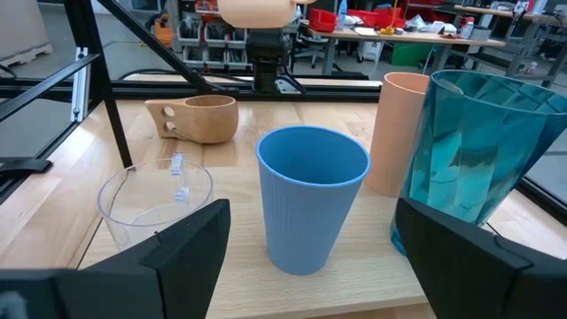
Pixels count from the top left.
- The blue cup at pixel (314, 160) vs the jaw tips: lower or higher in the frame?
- Higher
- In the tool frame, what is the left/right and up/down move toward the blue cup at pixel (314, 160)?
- Right: 0.6 in, then down: 1.3 in
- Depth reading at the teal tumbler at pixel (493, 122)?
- 6.8 in
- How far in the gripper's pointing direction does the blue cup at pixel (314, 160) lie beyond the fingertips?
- 5.4 in
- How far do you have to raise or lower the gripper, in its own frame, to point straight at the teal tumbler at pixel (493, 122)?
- Up: 0.6 in
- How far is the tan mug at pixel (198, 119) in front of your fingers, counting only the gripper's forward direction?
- 14.1 in
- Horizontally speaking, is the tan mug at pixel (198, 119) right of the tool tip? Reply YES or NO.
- NO
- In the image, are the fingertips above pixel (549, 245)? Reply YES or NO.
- YES
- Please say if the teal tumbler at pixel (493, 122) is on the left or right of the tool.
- Right
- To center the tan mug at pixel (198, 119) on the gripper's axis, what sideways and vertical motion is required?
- Left: 6.0 in, then down: 1.7 in
